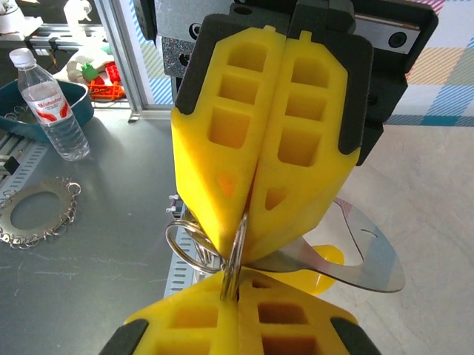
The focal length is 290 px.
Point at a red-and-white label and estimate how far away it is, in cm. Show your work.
Location: (53, 109)
Edges: (47, 98), (54, 122)
Apparent size = √((54 − 47)² + (122 − 98)²) = 25 px
True size ≈ 4.6 cm
Distance from the camera = focal length × true size ÷ apparent size = 290 × 4.6 ÷ 25 = 53.4 cm
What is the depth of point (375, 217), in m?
0.53
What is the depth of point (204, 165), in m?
0.07
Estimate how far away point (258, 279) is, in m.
0.08
